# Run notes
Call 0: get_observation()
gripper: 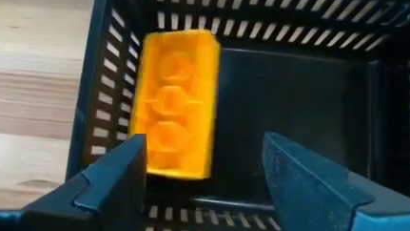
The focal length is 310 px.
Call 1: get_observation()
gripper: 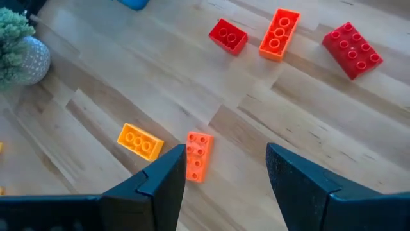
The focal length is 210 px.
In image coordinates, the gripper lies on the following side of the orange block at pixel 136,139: right.
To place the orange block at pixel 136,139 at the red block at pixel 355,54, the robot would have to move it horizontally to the right in the image.
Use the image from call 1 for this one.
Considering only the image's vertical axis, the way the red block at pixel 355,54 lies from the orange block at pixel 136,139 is up.
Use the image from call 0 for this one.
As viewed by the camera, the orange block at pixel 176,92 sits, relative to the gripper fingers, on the left.
